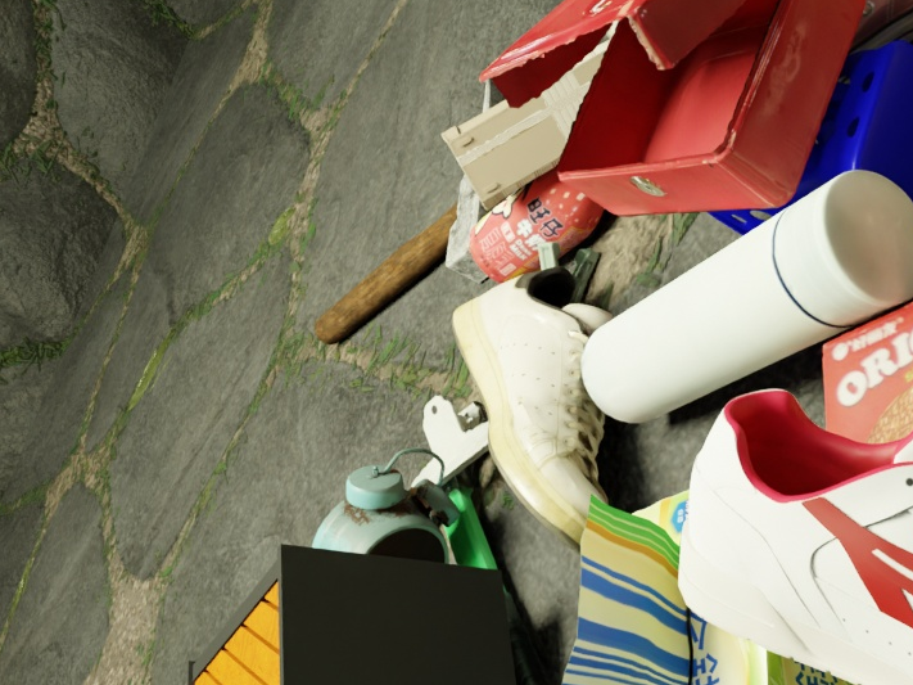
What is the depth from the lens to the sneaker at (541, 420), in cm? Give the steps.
Edge pixels: (501, 283), (578, 543)
Real size across the view: about 17.4 cm
Size in pixels = sqrt((578 - 501)^2 + (543 - 283)^2) = 271 px
Focal length: about 1180 px
Depth = focal length * real size / size in pixels = 1180 * 17.4 / 271 = 75.8 cm
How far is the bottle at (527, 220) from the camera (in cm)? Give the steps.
Edge pixels: (477, 267), (583, 194)
Real size across the view: about 9.5 cm
Size in pixels = sqrt((583 - 477)^2 + (267 - 194)^2) = 129 px
Depth = focal length * real size / size in pixels = 1180 * 9.5 / 129 = 86.9 cm
